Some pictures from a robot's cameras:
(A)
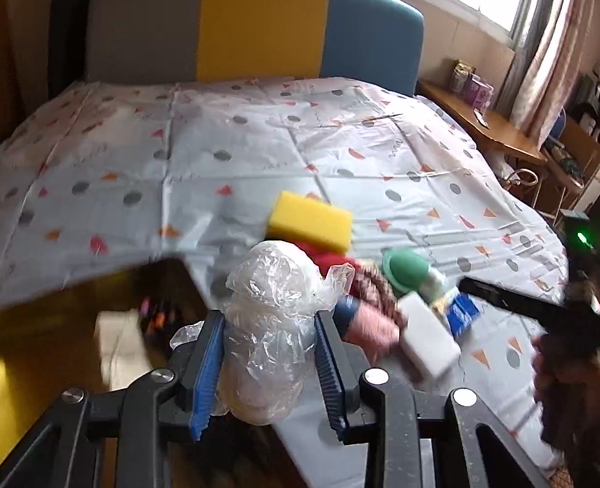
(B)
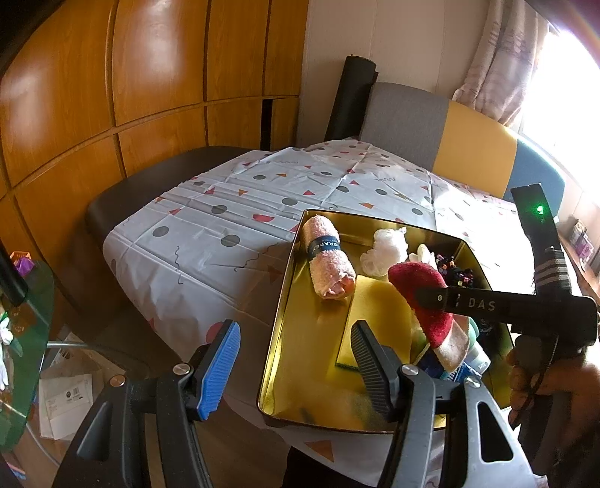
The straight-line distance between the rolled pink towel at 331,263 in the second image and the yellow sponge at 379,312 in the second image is 7.6cm.
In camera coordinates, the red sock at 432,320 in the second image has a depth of 18.2cm.
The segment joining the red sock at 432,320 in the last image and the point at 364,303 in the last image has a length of 7.6cm.
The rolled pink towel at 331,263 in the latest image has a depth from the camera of 25.4cm.
